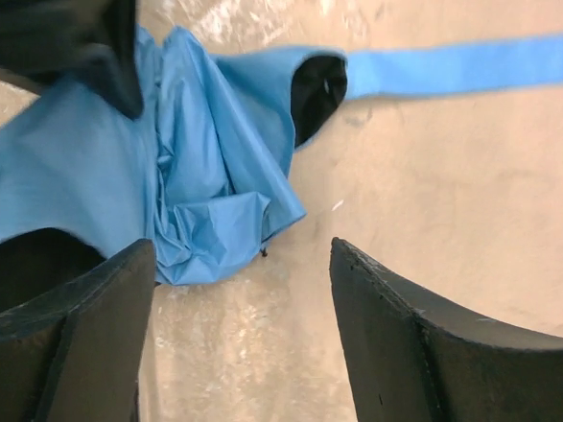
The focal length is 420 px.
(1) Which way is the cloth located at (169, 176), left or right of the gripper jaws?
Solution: left
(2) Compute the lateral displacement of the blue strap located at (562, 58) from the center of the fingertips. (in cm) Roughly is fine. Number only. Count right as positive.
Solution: 20
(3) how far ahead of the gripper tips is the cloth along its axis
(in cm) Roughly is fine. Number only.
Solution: 9
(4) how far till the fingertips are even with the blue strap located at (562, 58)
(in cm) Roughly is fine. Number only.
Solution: 16
